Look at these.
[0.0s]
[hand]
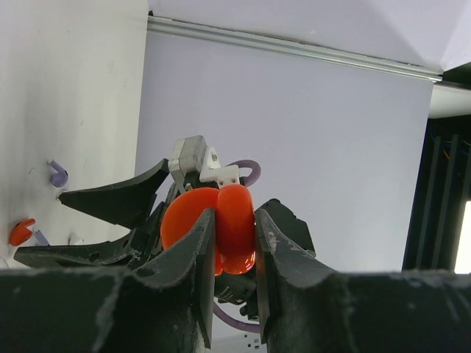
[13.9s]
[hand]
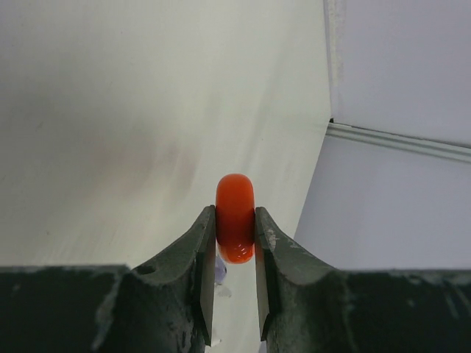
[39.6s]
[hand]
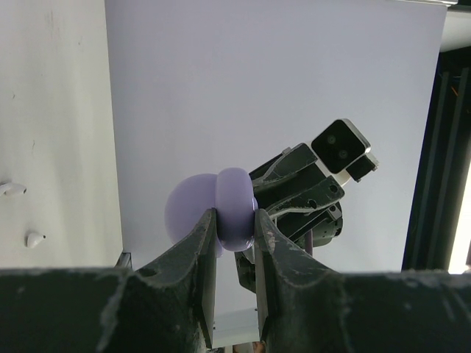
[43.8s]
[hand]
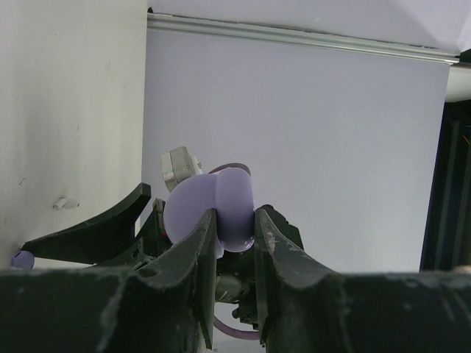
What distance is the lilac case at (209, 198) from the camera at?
The estimated depth of the lilac case at (209, 198) from the camera is 0.155 m.
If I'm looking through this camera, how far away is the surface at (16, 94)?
The z-distance from the camera to the surface at (16, 94) is 0.236 m.
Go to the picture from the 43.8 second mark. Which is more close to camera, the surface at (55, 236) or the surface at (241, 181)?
Out of the surface at (55, 236) and the surface at (241, 181), closest to the camera is the surface at (241, 181).
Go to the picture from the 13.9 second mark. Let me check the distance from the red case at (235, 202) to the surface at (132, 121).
Between the red case at (235, 202) and the surface at (132, 121), the distance is 0.068 m.
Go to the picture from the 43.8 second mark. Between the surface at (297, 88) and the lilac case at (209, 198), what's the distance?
The estimated distance from the lilac case at (209, 198) to the surface at (297, 88) is 0.759 m.
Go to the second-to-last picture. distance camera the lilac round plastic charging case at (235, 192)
Judging by eye, the lilac round plastic charging case at (235, 192) is 0.141 m from the camera.
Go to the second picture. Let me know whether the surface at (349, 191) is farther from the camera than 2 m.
nope
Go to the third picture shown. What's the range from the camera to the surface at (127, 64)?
The surface at (127, 64) is at a depth of 0.707 m.
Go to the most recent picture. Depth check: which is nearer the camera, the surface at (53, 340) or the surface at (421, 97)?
Of the surface at (421, 97) and the surface at (53, 340), the one nearer the lens is the surface at (53, 340).
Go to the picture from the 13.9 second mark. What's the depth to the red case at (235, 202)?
The z-distance from the camera to the red case at (235, 202) is 0.143 m.
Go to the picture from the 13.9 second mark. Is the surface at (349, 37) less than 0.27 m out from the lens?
nope
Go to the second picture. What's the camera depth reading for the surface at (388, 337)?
The camera is separated from the surface at (388, 337) by 0.030 m.
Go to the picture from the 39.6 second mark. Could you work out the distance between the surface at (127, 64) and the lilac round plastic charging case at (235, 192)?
The vector from the surface at (127, 64) to the lilac round plastic charging case at (235, 192) has a length of 0.691 m.
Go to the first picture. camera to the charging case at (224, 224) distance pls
The camera's distance to the charging case at (224, 224) comes out to 0.140 m.
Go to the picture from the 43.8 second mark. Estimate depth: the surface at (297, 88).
The camera's distance to the surface at (297, 88) comes out to 0.840 m.
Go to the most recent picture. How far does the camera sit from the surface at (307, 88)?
The image puts the surface at (307, 88) at a depth of 0.844 m.
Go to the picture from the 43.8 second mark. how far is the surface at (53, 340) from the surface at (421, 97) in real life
Measured point to point, the surface at (421, 97) and the surface at (53, 340) are 1.074 m apart.
